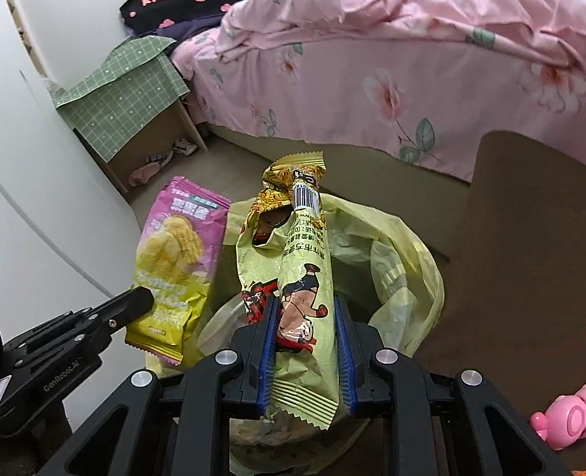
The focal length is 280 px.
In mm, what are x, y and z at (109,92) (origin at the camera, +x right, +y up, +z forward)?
(-911, 710, 1030)

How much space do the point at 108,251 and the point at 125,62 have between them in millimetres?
978

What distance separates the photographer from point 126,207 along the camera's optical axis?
1315 millimetres

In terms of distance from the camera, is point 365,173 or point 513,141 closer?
point 513,141

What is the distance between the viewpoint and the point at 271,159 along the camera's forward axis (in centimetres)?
115.2

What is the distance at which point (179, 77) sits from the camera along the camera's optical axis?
115.7 centimetres

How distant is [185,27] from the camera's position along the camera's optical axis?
120.2 cm

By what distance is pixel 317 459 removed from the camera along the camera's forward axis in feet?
0.54

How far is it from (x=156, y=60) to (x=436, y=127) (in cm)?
133.3

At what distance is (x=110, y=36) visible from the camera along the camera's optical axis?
1087 millimetres

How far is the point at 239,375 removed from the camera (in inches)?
2.89

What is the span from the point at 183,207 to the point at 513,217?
0.25 m

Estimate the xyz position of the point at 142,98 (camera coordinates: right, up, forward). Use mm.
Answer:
(-772, 702, 1155)

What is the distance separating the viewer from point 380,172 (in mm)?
645

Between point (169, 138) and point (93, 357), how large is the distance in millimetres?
1812

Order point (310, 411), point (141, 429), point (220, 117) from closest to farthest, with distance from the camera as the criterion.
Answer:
point (141, 429)
point (310, 411)
point (220, 117)

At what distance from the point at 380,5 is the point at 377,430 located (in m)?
0.53

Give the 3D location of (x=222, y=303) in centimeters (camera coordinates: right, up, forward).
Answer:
(-7.4, -6.9, 28.3)

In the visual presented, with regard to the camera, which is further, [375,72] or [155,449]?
[375,72]

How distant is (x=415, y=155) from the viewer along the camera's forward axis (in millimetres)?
505

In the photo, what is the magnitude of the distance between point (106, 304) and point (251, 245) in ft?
0.35

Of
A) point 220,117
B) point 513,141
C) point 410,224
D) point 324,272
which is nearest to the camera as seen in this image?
point 324,272

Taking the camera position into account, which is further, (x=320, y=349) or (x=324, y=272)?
(x=324, y=272)
